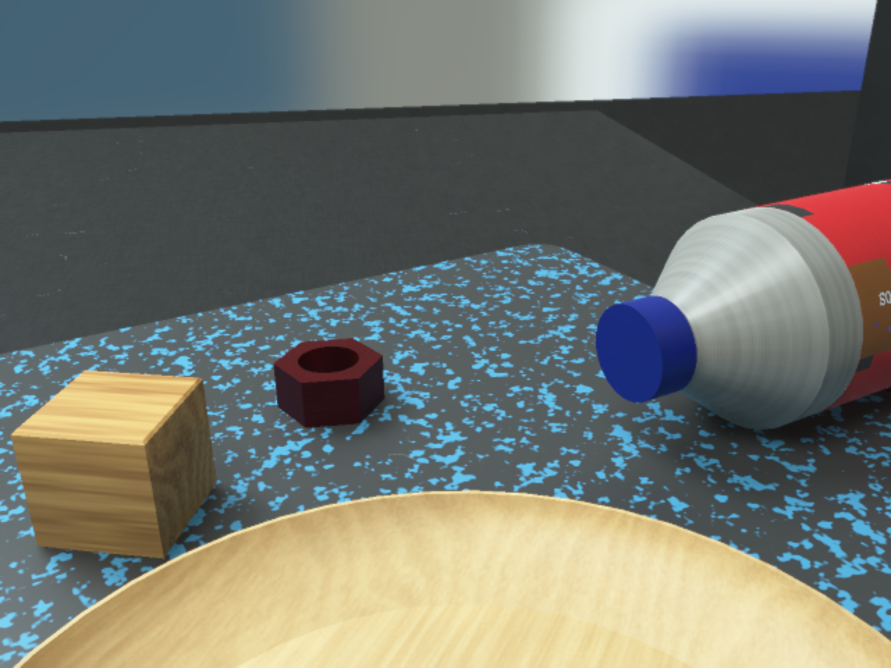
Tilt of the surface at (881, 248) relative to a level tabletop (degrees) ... 41
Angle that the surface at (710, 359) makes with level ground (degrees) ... 89
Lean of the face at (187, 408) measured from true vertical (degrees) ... 1
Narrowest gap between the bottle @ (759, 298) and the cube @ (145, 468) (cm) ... 11.8
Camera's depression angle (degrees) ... 24
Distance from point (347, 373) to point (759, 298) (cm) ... 13.0
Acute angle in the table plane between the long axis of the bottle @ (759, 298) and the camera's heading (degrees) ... 61
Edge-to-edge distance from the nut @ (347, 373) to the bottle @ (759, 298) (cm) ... 7.4
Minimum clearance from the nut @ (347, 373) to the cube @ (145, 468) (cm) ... 3.9
